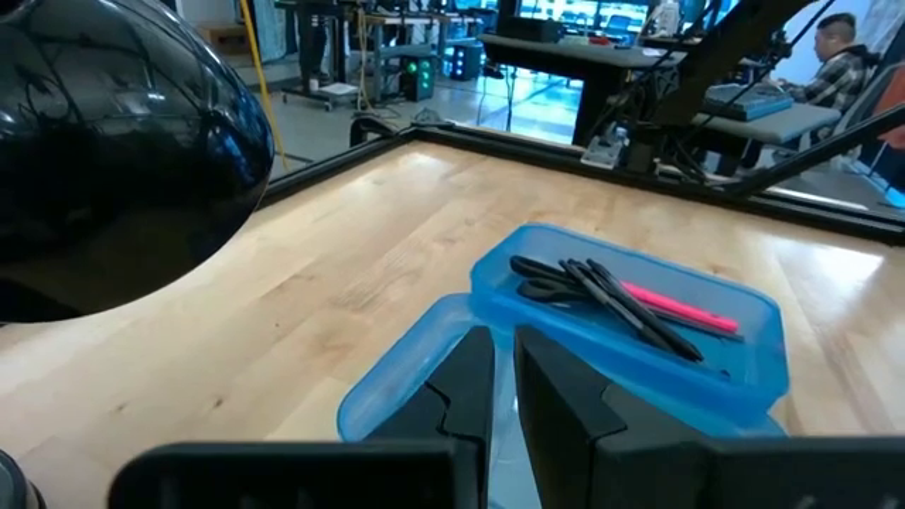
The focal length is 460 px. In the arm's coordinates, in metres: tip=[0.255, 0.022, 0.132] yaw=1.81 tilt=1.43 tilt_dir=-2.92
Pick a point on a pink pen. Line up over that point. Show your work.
Pink pen: pixel (679, 307)
Spot straight below the gripper: below the image
Gap right in the image: about 0.196 m
Gap up in the image: about 0.232 m
Image right, in the arm's axes = (cos(yaw), sin(yaw)) = (cos(1.81), sin(1.81)) = (-0.237, 0.972)
Image up, in the arm's axes = (-sin(yaw), cos(yaw)) = (-0.972, -0.237)
Move = gap right * image right + gap up * image up = 0.196 * (-0.237, 0.972) + 0.232 * (-0.972, -0.237) = (-0.272, 0.136) m
New position = tip + move = (0.255, 0.022) + (-0.272, 0.136) = (-0.017, 0.158) m
Length of the move = sqrt((-0.272)^2 + 0.136^2) = 0.304 m
Lined up before moving (within 0.02 m)? 0.304 >= 0.02, so no
